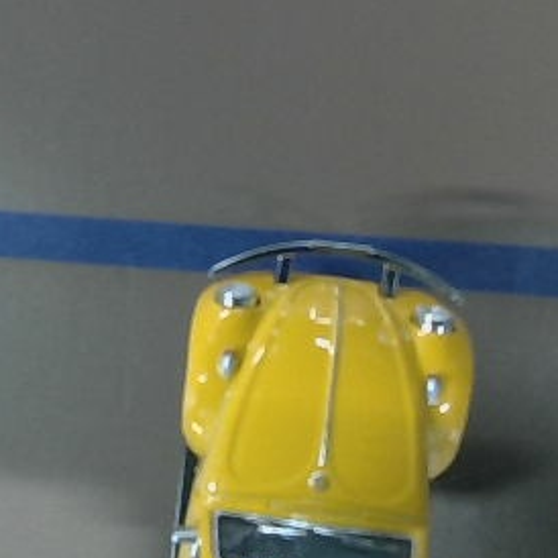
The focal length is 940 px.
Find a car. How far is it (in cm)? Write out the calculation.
Position in the image: (326, 373)
Edge pixels: (173, 533), (427, 554)
Apparent size = √((427 - 173)² + (554 - 533)²) = 255 px
Real size ≈ 4.0 cm
Depth = focal length × real size / apparent size = 940 × 4.0 / 255 = 14.7 cm
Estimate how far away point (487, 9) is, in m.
0.190
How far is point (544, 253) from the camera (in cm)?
19.6
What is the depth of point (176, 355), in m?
0.207
